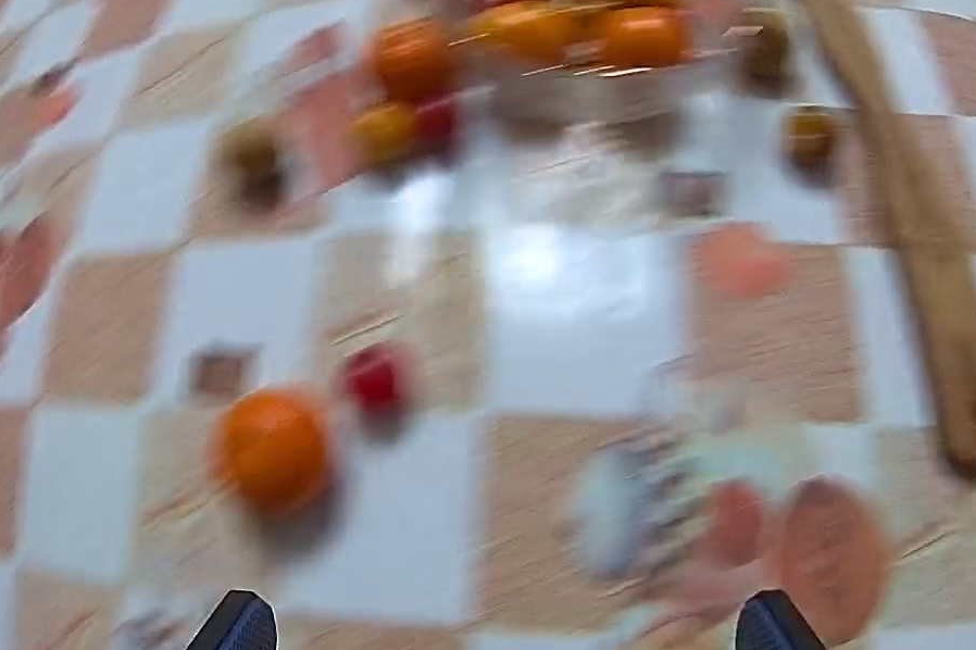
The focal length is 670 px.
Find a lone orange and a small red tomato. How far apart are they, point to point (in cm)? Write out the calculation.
Lone orange: pixel (272, 447), depth ≈ 18.7 cm
Small red tomato: pixel (375, 376), depth ≈ 20.4 cm
Offset in the image plane ≈ 3.5 cm
Depth offset = 20.4 - 18.7 = 1.7 cm
Total distance = sqrt(offset in the image plane^2 + depth offset^2) = sqrt(3.5^2 + 1.7^2) = 3.9 cm
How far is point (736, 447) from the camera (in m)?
0.203
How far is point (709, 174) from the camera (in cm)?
22.6
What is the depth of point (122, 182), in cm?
25.5
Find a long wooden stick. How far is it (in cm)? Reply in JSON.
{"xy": [899, 170], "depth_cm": 20.8}
